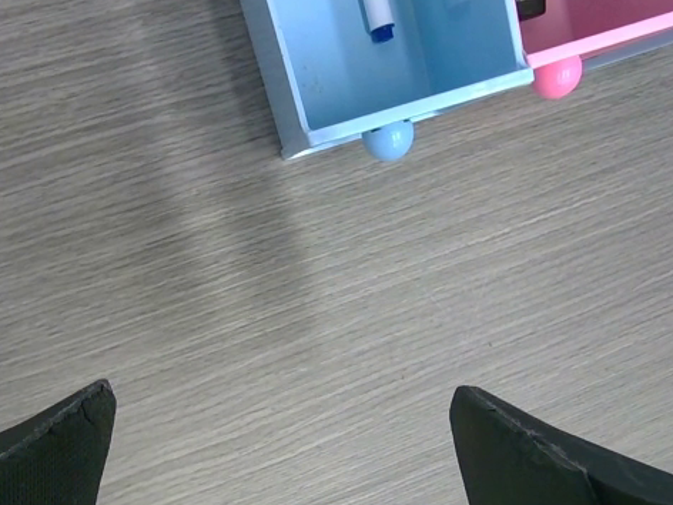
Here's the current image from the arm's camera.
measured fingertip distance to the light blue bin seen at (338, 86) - 147 millimetres
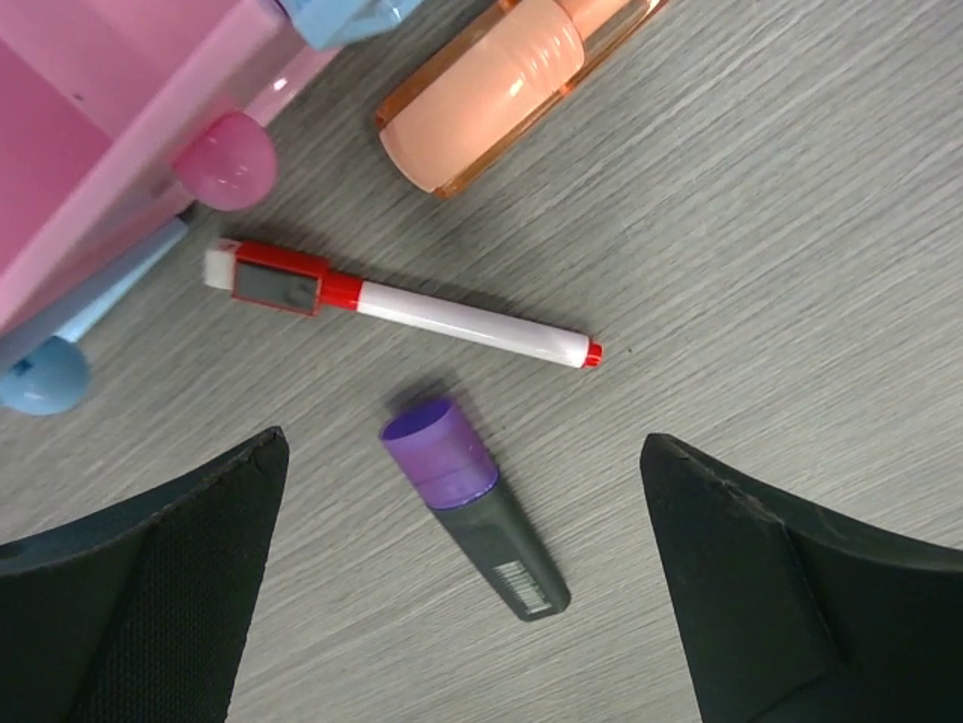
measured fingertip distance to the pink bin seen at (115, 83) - 120 millimetres
